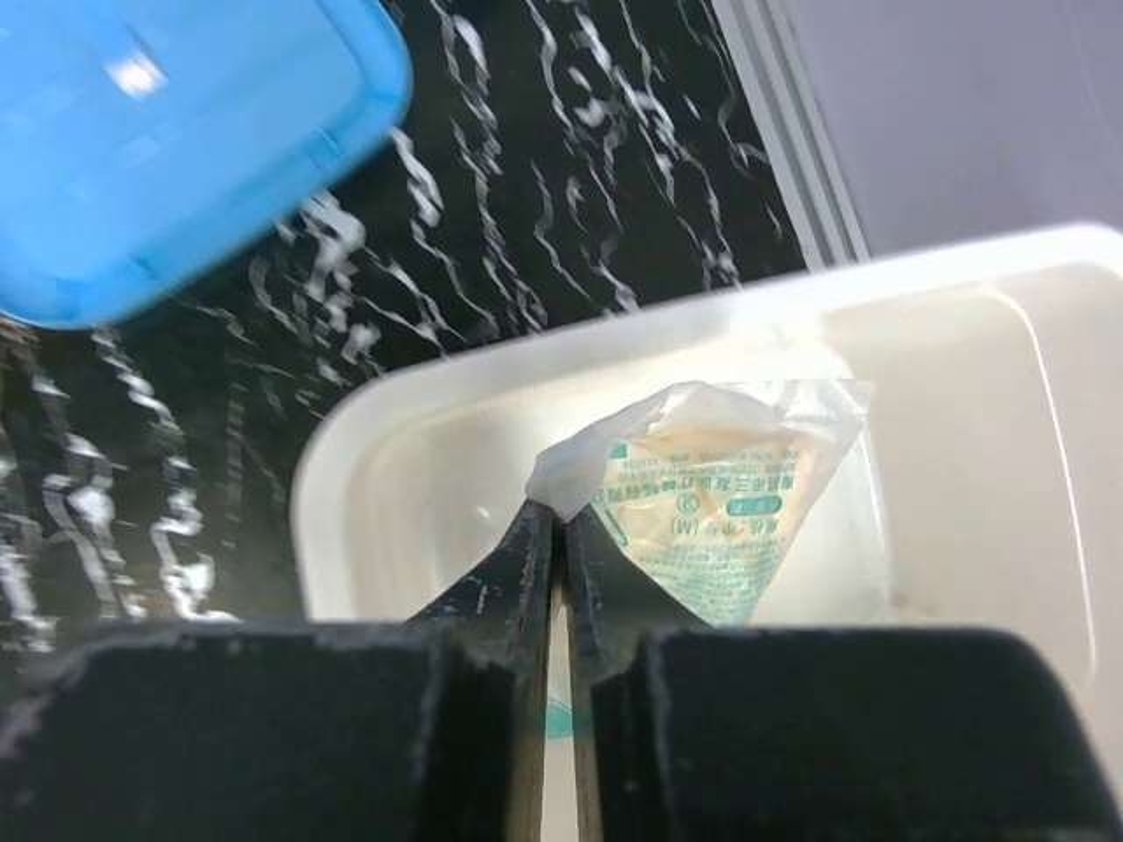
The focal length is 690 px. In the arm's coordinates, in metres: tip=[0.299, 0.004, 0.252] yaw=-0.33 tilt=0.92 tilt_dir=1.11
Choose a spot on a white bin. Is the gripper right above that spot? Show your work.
White bin: pixel (972, 509)
Where the gripper would land: (492, 480)
Offset right in the image ≈ 0.251 m
Offset up in the image ≈ -0.017 m
Image right, in the arm's axes = (cos(yaw), sin(yaw)) = (cos(-0.33), sin(-0.33)) = (0.946, -0.324)
Image up, in the arm's axes = (-sin(yaw), cos(yaw)) = (0.324, 0.946)
Move = offset right · image right + offset up · image up = 0.251 · (0.946, -0.324) + (-0.017) · (0.324, 0.946) = (0.232, -0.097) m
Goal = tip + move = (0.299, 0.004) + (0.232, -0.097) = (0.531, -0.093) m
Distance to move = √(0.232² + (-0.097)²) = 0.251 m
Lined up (within 0.02 m)? 0.251 ≥ 0.02, so no
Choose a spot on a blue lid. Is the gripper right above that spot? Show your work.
Blue lid: pixel (169, 127)
Where the gripper would land: (492, 480)
Offset right in the image ≈ -0.165 m
Offset up in the image ≈ 0.179 m
Image right, in the arm's axes = (cos(yaw), sin(yaw)) = (cos(-0.33), sin(-0.33)) = (0.946, -0.324)
Image up, in the arm's axes = (-sin(yaw), cos(yaw)) = (0.324, 0.946)
Move = offset right · image right + offset up · image up = -0.165 · (0.946, -0.324) + 0.179 · (0.324, 0.946) = (-0.098, 0.223) m
Goal = tip + move = (0.299, 0.004) + (-0.098, 0.223) = (0.201, 0.227) m
Distance to move = √((-0.098)² + 0.223²) = 0.244 m
Lined up (within 0.02 m)? 0.244 ≥ 0.02, so no
